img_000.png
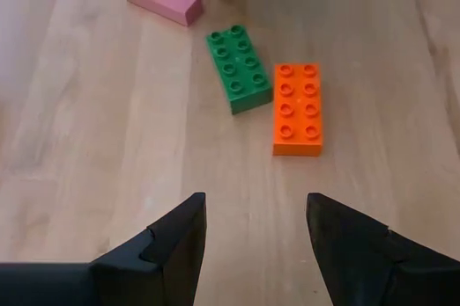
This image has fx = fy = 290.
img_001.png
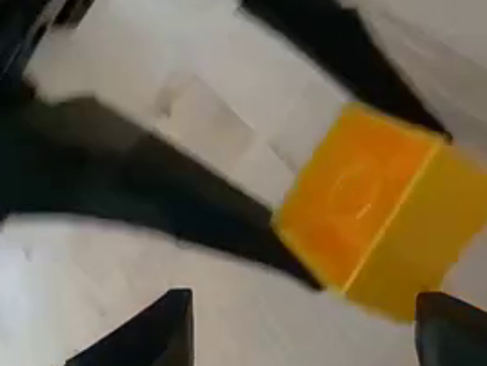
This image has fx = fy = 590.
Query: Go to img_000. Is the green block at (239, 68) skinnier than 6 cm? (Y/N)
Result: Y
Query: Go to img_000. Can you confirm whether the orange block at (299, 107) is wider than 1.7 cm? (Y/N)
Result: Y
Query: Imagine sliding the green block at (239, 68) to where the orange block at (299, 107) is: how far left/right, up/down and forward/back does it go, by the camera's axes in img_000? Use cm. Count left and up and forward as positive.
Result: [-3.9, -3.2, -1.6]
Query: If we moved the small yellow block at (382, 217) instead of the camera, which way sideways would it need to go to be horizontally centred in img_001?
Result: left
